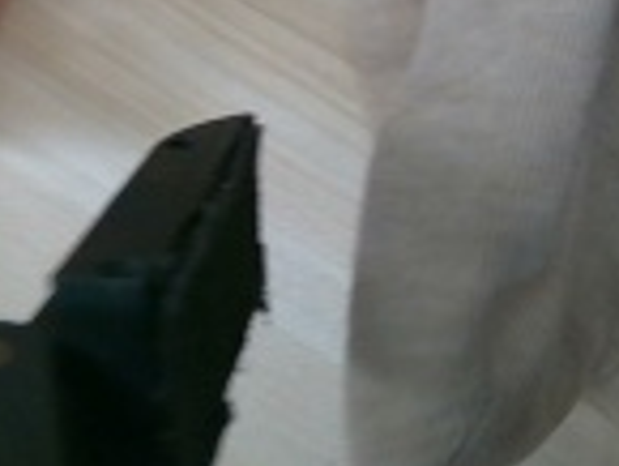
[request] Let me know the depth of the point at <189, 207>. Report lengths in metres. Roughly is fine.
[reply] Depth: 0.08 metres.
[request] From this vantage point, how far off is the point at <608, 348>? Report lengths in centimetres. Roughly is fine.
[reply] That's 15 centimetres.
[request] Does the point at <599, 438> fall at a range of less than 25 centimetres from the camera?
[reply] Yes
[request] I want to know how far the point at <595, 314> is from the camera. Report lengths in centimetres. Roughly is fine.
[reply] Its depth is about 14 centimetres.
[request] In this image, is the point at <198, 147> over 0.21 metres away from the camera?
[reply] No
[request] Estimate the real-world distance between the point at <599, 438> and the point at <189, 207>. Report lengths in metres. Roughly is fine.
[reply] Somewhere around 0.10 metres.
